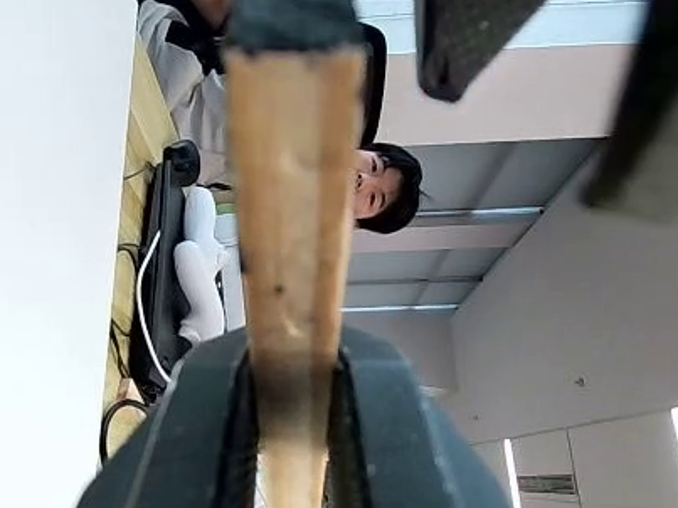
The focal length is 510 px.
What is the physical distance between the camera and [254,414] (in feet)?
0.263

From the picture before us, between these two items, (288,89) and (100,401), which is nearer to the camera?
(288,89)

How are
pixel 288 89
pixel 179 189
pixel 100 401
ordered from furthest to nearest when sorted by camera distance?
pixel 179 189
pixel 100 401
pixel 288 89

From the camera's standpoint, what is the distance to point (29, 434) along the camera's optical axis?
289 mm

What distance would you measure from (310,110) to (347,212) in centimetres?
1.4

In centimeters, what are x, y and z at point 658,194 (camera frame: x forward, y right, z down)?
(7.6, 4.4, -0.8)

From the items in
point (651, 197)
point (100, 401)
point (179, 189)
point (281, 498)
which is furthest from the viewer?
point (179, 189)

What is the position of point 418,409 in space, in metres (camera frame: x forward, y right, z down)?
(0.070, 0.011, 0.022)

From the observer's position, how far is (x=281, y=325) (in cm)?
7.2

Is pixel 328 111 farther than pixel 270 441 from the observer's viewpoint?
No

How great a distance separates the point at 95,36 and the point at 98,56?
0.051 feet

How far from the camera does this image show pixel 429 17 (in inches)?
2.87

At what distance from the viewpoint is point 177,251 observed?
1.880 feet

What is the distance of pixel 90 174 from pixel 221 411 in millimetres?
397

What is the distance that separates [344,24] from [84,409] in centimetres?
39.5

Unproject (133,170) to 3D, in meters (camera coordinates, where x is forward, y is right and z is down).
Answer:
(0.536, -0.218, -0.088)

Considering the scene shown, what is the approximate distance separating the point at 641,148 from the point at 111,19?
0.525m

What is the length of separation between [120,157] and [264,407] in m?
0.461

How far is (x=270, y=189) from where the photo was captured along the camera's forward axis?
0.199 ft

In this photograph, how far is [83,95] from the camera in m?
0.408

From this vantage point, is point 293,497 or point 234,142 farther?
point 293,497

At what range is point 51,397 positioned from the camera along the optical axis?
0.318 m

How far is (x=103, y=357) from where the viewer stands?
408mm
